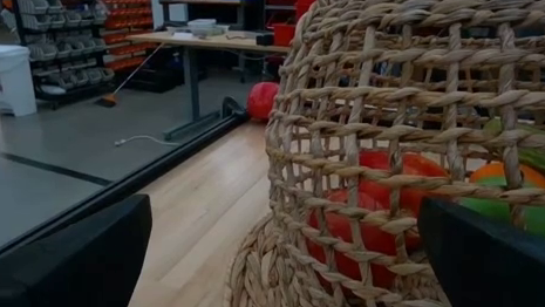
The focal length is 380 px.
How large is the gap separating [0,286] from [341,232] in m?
0.194

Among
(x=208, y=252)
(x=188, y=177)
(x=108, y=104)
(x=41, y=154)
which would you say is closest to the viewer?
(x=208, y=252)

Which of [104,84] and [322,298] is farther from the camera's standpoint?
[104,84]

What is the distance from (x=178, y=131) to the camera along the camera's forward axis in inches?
122.36

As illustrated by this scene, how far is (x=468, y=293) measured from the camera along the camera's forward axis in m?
0.090

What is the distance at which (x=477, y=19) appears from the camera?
180mm

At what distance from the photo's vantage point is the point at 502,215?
0.182 metres

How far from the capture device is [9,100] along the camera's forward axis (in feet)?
10.819

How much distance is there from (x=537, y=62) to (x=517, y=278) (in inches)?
5.25

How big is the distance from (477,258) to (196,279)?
29.5cm

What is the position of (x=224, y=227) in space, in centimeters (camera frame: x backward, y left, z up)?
(-41.6, 5.3, -8.2)

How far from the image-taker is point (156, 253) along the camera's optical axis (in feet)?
1.226

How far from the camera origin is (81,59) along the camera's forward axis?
3.972 meters

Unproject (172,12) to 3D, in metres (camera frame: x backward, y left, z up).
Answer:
(-4.387, 1.175, 1.662)

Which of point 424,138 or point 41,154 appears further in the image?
point 41,154

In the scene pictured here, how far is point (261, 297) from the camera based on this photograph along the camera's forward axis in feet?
1.035

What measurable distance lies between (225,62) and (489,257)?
490.2cm

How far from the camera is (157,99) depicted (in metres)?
4.146

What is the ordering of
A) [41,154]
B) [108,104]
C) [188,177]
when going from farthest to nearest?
[108,104] > [41,154] > [188,177]

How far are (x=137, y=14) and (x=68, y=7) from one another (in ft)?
2.549

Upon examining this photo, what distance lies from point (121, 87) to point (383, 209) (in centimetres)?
451.9

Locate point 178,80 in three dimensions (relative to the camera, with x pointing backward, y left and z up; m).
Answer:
(-4.389, 1.101, 0.857)

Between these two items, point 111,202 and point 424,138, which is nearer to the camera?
point 424,138
